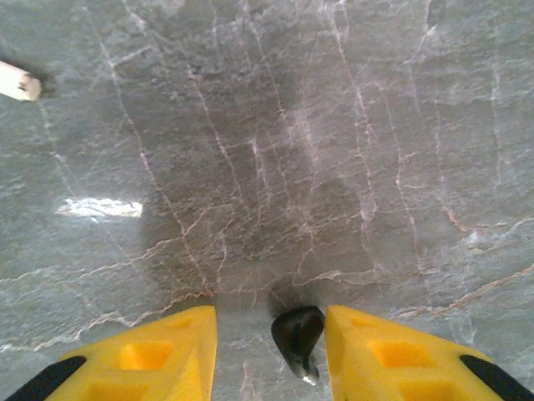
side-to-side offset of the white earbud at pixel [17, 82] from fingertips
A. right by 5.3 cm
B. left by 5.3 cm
B
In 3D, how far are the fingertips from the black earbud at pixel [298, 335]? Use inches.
0.4 in
